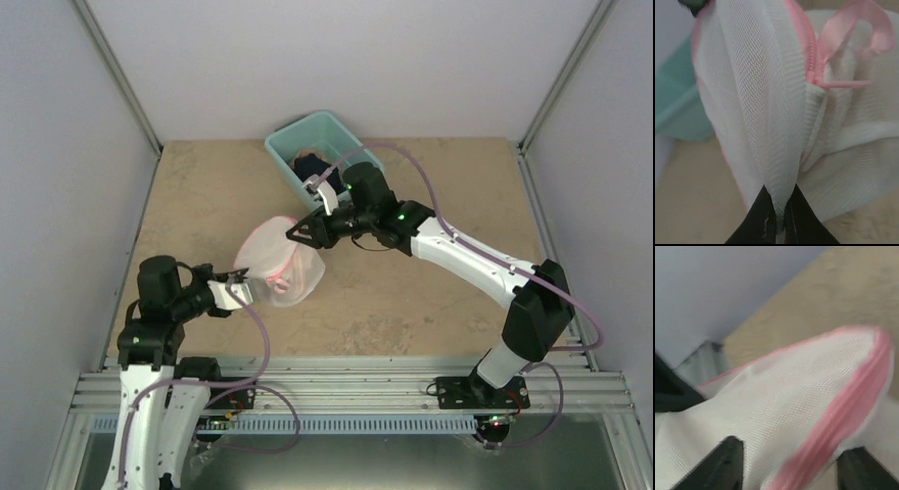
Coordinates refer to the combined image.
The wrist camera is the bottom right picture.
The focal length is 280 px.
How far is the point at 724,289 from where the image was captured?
59.2 cm

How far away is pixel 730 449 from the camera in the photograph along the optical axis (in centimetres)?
8.4

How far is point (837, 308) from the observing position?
1.493 feet

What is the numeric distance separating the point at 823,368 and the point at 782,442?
1.83 inches

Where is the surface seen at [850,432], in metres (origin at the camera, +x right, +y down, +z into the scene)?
(0.028, 0.024, 0.105)

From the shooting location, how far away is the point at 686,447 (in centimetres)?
16.4

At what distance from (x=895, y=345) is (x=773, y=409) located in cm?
27.9

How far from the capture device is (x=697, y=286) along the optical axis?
0.570 metres

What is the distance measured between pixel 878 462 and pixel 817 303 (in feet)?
1.446

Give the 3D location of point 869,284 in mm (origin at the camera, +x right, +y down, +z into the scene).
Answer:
(151, -136, 436)

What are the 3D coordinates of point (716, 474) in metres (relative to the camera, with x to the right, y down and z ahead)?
(-0.015, 0.027, 0.070)

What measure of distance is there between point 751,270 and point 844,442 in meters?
0.541

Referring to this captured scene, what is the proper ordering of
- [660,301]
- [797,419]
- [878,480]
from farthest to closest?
[660,301]
[797,419]
[878,480]

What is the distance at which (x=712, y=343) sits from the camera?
26.25 inches

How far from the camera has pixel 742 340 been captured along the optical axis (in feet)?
1.875

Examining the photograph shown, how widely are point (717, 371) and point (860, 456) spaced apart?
1.798 ft

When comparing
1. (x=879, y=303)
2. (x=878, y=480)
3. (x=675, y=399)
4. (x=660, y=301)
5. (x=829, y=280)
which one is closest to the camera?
(x=878, y=480)

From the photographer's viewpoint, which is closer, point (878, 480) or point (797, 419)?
point (878, 480)

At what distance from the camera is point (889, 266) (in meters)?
0.427

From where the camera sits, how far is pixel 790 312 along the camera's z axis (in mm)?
522

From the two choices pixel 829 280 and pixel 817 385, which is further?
pixel 829 280

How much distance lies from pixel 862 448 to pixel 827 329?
38.3cm

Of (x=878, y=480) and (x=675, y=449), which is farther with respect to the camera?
(x=675, y=449)
